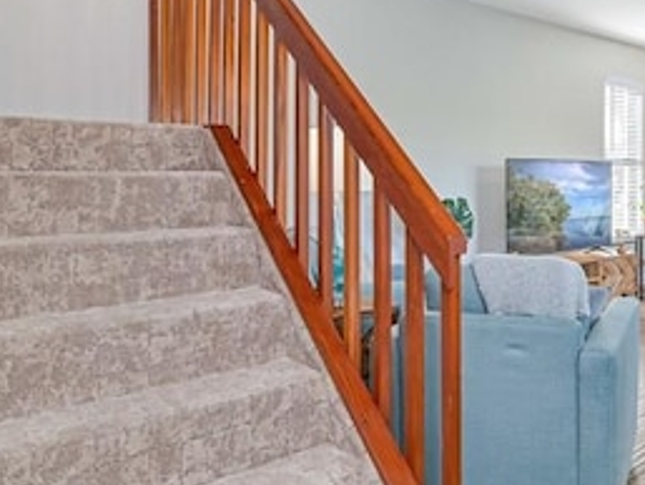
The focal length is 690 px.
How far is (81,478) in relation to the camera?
164 centimetres

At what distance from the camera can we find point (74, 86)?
3550 millimetres

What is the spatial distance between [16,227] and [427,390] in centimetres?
126

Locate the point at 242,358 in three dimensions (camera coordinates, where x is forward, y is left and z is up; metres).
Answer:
(2.03, 0.19, -0.30)

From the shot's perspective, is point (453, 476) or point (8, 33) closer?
point (453, 476)

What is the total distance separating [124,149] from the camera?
2565 mm

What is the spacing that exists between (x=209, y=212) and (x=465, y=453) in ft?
3.78

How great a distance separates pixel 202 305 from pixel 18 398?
0.45 meters

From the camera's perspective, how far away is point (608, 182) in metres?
6.15

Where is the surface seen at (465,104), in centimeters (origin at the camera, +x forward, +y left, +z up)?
(545, -118, 113)

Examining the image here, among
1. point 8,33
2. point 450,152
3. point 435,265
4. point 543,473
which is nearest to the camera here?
point 435,265

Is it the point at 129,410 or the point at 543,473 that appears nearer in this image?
the point at 129,410

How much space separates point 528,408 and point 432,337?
38 centimetres

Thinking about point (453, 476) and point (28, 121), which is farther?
point (28, 121)

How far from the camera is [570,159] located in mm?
6122

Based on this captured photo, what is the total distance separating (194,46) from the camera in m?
3.21

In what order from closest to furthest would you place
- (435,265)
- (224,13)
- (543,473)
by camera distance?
(435,265) → (543,473) → (224,13)

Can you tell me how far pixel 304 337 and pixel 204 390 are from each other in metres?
0.32

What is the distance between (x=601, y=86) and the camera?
642 cm

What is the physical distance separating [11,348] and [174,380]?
357mm

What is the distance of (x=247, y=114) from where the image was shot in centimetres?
266

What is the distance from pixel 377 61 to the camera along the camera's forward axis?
4.98m

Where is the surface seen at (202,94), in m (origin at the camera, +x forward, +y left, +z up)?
(3.13, 0.47, 0.64)
